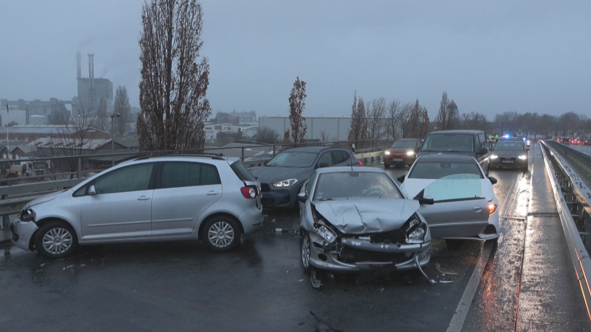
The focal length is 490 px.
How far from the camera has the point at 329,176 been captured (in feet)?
26.8

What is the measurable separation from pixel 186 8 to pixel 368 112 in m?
33.0

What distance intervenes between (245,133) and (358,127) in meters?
27.0

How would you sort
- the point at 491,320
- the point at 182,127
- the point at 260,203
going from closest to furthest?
the point at 491,320
the point at 260,203
the point at 182,127

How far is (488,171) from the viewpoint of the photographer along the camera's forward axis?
1909cm

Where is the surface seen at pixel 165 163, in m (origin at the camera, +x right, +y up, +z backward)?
(-2.17, 0.04, -8.21)

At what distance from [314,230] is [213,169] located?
259 centimetres

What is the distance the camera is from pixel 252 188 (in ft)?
27.7

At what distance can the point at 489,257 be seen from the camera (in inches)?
306

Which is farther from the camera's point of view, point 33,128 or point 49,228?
point 33,128

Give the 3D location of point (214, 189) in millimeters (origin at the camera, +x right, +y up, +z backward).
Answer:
(-1340, -392, -8118)

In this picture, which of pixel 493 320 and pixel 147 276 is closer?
pixel 493 320

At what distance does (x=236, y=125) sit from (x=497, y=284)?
70.1 metres

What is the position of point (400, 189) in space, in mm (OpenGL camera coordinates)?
(1693, -373, -7940)

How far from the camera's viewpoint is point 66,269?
7.24 meters

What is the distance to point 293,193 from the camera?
1185cm

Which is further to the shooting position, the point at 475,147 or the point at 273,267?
the point at 475,147

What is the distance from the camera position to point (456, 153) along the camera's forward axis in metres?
15.4

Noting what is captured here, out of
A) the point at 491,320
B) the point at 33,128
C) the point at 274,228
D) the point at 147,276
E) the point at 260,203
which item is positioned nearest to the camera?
the point at 491,320

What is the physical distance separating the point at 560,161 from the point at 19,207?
56.4 feet

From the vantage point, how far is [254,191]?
8.47 meters

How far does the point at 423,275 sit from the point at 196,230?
3710 millimetres

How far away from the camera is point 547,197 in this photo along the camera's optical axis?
49.6 feet
